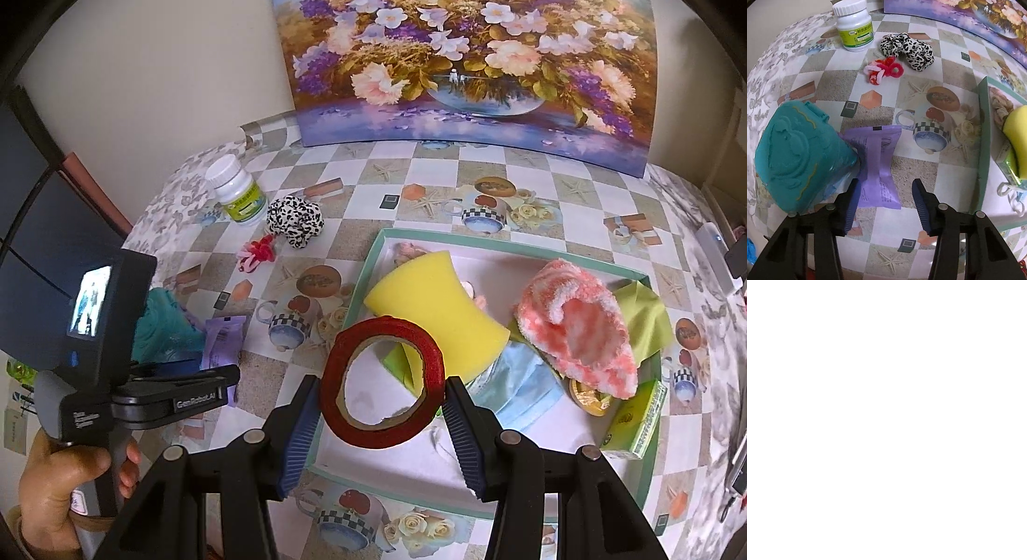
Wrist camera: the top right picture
Question: Work out how far the purple packet at pixel (879, 155) is from the teal plastic case at pixel (799, 155).
a. 7.1 cm b. 3.4 cm
Answer: a

Question: Range to the teal plastic case at pixel (799, 155)?
a. 7.3 cm b. 2.4 cm c. 4.2 cm
Answer: a

Question: Do you think the leopard scrunchie at pixel (907, 48) or the purple packet at pixel (879, 155) is closer to the camera?
a. the purple packet b. the leopard scrunchie
Answer: a

Question: Tell which is farther away: the point at (925, 202) or the point at (925, 153).
a. the point at (925, 202) b. the point at (925, 153)
Answer: b

Question: Report the depth value at the point at (955, 198).
a. 31.2 cm b. 14.6 cm
Answer: b

Question: Give the depth of the point at (860, 119) relative to the camera.
a. 17.1 cm b. 8.5 cm
Answer: a

Question: Find the depth of the point at (936, 118).
a. 16.8 cm b. 10.1 cm c. 6.1 cm
Answer: a

